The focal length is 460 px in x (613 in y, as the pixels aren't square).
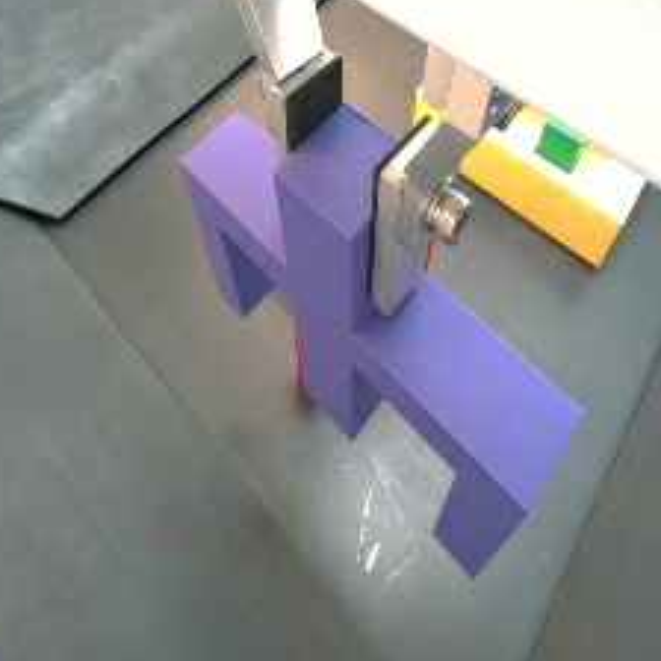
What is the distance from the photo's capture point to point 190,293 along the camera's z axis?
470 mm

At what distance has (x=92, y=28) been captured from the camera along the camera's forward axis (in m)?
0.524

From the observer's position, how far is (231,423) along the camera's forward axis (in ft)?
1.348

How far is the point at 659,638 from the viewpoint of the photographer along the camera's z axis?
0.929ft

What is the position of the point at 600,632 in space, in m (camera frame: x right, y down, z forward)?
(0.181, 0.153, 0.307)

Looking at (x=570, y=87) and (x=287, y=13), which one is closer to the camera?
(x=570, y=87)

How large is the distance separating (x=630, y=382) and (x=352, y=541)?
277 mm

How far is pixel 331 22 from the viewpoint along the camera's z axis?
662 mm

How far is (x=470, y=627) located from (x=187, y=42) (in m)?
0.573

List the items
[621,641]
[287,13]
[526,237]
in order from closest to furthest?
[287,13], [621,641], [526,237]

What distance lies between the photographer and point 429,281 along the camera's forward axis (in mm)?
153

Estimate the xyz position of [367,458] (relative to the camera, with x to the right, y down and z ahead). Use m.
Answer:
(0.032, 0.083, 0.395)

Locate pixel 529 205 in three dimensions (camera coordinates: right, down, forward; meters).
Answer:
(0.208, -0.098, 0.482)

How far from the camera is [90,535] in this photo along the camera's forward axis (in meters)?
0.274

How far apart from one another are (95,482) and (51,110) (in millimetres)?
360

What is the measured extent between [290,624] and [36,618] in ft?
0.485

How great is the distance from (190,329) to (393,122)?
1.024 feet

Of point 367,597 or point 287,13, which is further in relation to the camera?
point 367,597

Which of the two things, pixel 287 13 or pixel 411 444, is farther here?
pixel 411 444

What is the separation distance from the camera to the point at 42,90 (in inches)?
19.63

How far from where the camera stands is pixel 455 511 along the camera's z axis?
16.2 cm

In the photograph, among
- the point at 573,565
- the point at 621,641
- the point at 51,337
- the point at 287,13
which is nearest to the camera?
the point at 287,13

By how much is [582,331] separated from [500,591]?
20.8cm
